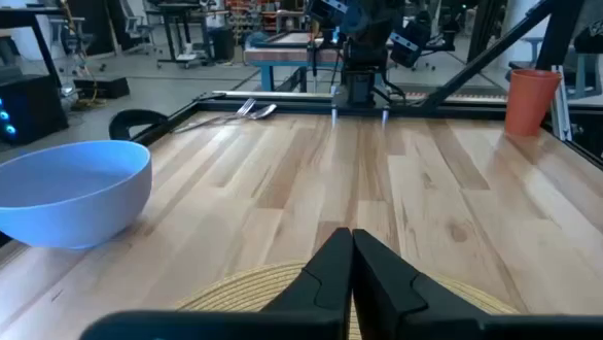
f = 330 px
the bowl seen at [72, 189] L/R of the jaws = left
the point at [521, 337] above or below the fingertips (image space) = below
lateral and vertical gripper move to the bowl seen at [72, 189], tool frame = left 0.309 m; down 0.077 m
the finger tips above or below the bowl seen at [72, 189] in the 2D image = below
